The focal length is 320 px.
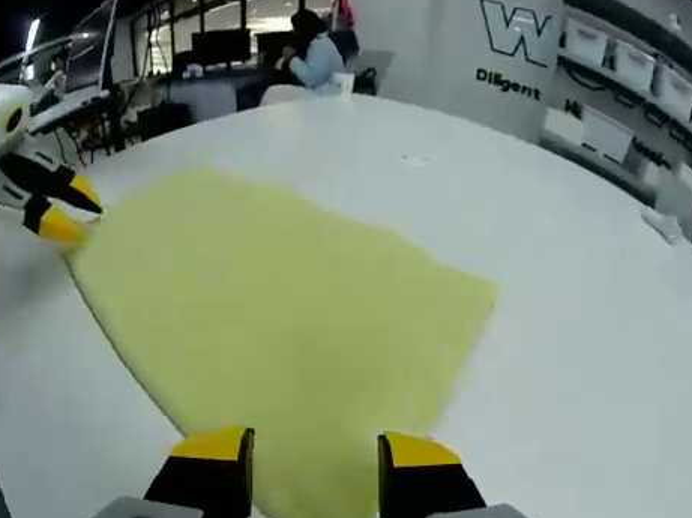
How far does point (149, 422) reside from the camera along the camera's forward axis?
0.130m

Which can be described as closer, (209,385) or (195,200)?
(209,385)

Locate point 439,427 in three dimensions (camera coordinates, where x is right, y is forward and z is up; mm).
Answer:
(53, 150, -89)

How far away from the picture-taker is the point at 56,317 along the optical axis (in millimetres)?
171

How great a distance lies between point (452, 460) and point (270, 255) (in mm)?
206

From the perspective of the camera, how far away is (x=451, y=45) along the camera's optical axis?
2.047 m

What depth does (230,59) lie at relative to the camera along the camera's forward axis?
237.0 centimetres

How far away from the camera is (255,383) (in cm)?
15.9

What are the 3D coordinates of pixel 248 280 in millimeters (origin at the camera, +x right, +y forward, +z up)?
(-72, 227, -15)

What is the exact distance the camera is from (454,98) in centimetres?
227.4

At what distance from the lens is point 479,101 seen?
85.80 inches

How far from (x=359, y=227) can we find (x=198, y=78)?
8.082 feet

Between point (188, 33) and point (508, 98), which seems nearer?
point (508, 98)

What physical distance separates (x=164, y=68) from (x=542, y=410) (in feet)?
20.820

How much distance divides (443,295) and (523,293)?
0.269ft

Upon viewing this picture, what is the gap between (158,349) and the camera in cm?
16.9

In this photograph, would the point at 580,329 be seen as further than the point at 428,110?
No

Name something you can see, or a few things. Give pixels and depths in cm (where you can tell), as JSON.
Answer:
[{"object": "white table", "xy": [593, 362]}, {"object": "yellow garment", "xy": [278, 325], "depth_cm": 19.5}, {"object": "seated person", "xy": [315, 54], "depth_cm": 178.9}]
